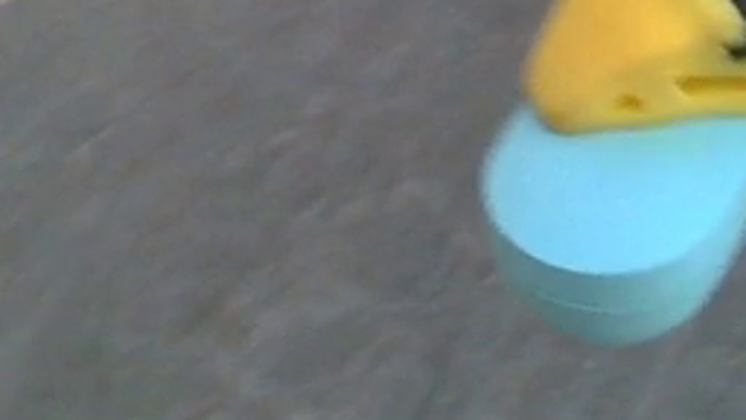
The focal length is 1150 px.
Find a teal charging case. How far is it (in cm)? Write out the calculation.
Position in the image: (622, 223)
Edge pixels: (618, 345), (629, 130)
Apparent size = sqrt((629 - 618)**2 + (345 - 130)**2) = 215 px
Physical size ~ 3.5 cm
Depth = focal length * physical size / apparent size = 1150 * 3.5 / 215 = 18.7 cm
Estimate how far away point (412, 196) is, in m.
0.616
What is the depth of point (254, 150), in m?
0.639
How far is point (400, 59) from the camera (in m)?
0.706
